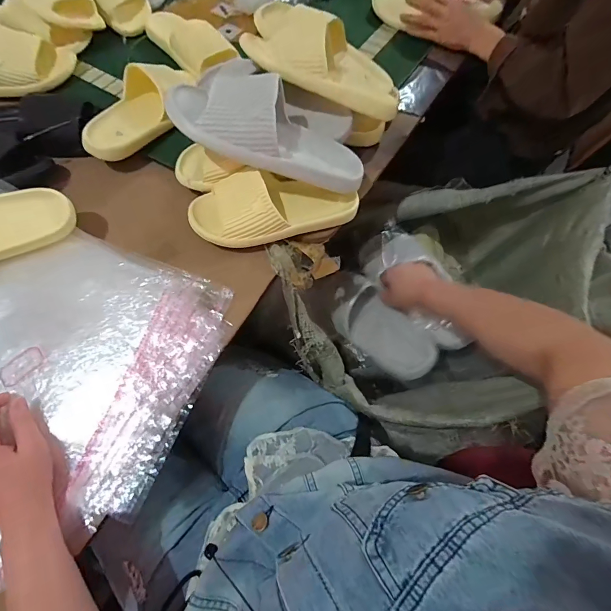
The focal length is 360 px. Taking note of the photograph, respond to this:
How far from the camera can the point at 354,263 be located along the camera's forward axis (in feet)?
2.755

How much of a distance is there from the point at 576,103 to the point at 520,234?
23.6cm

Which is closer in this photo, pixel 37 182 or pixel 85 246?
pixel 85 246

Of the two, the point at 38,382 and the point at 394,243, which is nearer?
the point at 38,382

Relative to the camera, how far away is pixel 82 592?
32.9 centimetres

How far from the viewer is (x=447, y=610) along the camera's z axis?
195 mm

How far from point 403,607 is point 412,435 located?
17.80 inches

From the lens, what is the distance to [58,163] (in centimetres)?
56.9

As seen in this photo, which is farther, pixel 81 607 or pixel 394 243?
pixel 394 243

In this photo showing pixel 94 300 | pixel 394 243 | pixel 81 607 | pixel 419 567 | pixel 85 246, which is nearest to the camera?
pixel 419 567

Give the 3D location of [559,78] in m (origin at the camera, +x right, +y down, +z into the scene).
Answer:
(0.436, -0.390, 0.673)

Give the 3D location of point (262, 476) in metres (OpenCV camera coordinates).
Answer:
(-0.056, 0.221, 0.453)

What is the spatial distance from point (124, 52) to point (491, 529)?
3.080ft

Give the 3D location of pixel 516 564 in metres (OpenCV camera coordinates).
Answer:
(0.113, 0.140, 0.196)

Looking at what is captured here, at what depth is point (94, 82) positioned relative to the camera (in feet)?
2.226

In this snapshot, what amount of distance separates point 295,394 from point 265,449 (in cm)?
10.9

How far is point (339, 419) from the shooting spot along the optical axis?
0.572m

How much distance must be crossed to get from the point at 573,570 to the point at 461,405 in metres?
0.378

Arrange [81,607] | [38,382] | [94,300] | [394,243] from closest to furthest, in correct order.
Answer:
[81,607]
[38,382]
[94,300]
[394,243]

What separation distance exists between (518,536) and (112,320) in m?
0.435

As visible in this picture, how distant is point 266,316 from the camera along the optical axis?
2.386ft

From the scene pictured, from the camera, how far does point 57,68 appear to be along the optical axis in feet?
2.112

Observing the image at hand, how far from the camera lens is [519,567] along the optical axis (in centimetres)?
19.5
